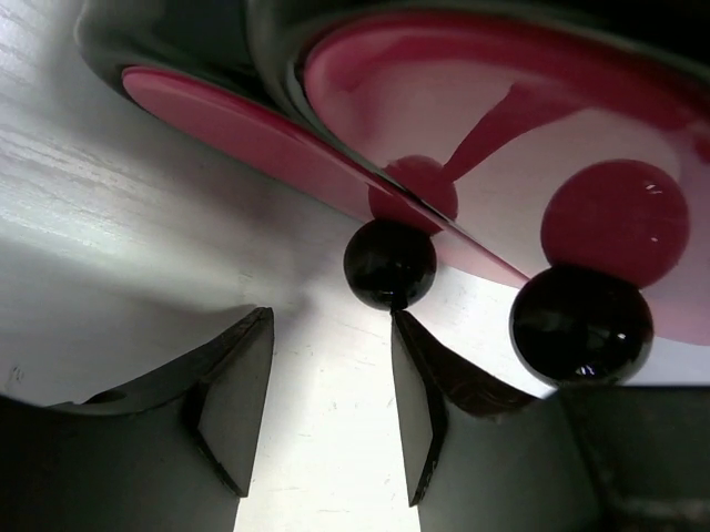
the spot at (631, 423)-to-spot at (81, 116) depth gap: 7.1 cm
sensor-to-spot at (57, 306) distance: 10.9 cm
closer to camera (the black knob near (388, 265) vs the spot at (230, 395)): The spot at (230, 395)
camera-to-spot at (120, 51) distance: 7.3 cm
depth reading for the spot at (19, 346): 10.5 cm
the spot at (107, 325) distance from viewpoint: 11.9 cm
